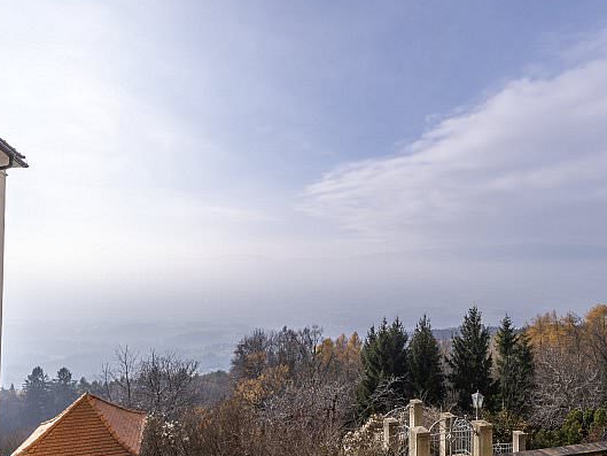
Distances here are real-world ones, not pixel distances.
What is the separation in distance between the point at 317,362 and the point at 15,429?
176ft

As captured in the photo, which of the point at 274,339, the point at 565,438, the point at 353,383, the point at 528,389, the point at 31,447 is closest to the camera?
the point at 31,447

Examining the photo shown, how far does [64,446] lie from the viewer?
15878mm

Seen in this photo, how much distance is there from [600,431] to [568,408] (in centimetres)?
777

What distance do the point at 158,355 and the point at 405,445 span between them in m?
36.4

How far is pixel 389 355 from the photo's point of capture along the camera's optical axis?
36072 mm

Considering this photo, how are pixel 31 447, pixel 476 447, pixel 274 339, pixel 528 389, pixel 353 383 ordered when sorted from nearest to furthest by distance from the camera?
1. pixel 476 447
2. pixel 31 447
3. pixel 528 389
4. pixel 353 383
5. pixel 274 339

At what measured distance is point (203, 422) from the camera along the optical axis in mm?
17490

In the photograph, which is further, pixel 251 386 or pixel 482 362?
pixel 251 386

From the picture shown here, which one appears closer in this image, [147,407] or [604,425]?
[604,425]

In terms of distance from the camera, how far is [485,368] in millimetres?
33827

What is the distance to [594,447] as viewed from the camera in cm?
970

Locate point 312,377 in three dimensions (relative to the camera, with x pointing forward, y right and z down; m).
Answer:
(42.62, 0.96, 13.74)

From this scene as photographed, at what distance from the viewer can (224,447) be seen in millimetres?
12414

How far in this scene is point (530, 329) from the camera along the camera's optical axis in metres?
56.1

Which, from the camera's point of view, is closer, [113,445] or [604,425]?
[113,445]

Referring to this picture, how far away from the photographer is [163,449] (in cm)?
1637

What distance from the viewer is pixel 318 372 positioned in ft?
153

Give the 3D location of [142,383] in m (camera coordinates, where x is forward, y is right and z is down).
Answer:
(38.71, -12.98, 12.77)

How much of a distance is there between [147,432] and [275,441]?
26.2 ft

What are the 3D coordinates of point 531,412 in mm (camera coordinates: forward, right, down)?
(28235, 14241, 11531)

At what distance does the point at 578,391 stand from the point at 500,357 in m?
8.35

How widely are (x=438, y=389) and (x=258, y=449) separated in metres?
26.6
